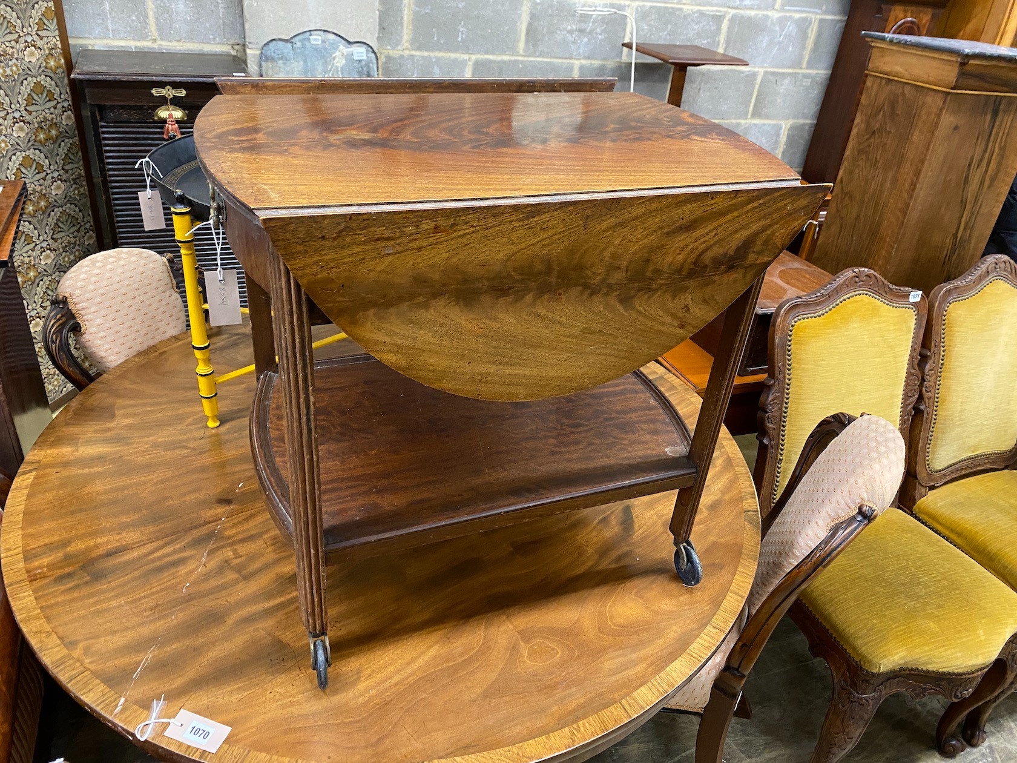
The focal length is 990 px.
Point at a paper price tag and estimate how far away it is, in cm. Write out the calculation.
Location: (197, 731)
Edge pixels: (170, 725), (225, 737)
Span in the image = √((225 - 170)² + (737 - 725)²) = 56 px
True span ≈ 6.2 cm
Distance = focal length · true span / span in the image = 990 · 6.2 / 56 = 109.6 cm
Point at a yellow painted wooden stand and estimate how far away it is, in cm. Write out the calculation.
Location: (194, 309)
Edge pixels: (180, 194), (212, 427)
Span in the image = √((212 - 180)² + (427 - 194)²) = 235 px
True span ≈ 34.6 cm
Distance = focal length · true span / span in the image = 990 · 34.6 / 235 = 145.8 cm
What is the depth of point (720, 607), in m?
1.310
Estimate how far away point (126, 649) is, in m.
1.176
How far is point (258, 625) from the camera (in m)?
1.229
